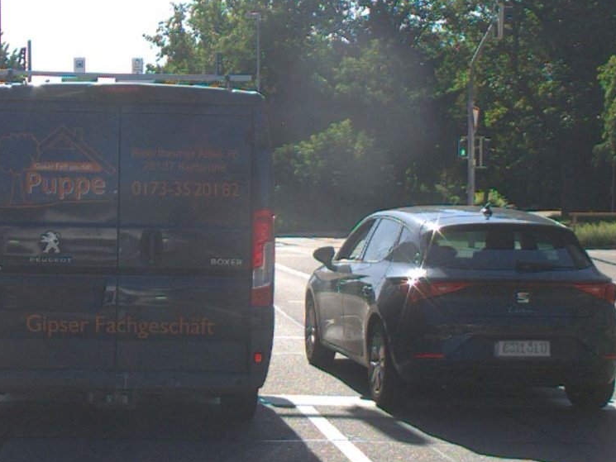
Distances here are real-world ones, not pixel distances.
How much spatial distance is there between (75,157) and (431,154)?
56.9m

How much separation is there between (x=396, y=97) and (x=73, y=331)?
57.0m

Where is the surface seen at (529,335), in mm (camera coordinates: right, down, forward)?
(1489, 677, 9346)

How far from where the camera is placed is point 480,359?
9285mm

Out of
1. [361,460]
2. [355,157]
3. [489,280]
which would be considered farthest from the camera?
[355,157]

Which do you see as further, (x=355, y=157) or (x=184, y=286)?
(x=355, y=157)

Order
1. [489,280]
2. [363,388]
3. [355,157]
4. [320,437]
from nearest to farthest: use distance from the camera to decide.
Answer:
1. [320,437]
2. [489,280]
3. [363,388]
4. [355,157]

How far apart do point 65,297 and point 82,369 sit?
44 centimetres

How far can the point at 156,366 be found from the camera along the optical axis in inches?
325

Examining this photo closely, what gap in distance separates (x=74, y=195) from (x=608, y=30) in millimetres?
61351

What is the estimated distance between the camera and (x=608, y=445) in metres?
8.64

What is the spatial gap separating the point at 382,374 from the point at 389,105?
47.0m

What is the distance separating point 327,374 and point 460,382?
8.27ft

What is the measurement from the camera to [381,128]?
63.9m

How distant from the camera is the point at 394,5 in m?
69.4

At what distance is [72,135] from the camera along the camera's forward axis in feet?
26.6

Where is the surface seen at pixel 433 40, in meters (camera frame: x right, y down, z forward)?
(6.51, -9.52, 70.99)

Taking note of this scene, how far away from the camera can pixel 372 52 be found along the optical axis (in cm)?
5745

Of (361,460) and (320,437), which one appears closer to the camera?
(361,460)

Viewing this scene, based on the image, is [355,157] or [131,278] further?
[355,157]

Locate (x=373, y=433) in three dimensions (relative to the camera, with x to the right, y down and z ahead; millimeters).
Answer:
(417, 1249, 8806)

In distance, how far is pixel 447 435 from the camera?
29.2ft

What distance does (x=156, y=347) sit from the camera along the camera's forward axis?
8.16 metres
